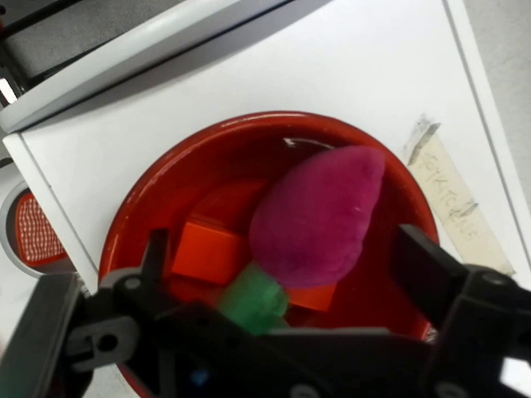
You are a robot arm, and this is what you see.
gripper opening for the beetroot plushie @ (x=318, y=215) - 5 cm
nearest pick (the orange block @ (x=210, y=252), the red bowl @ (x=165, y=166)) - the red bowl
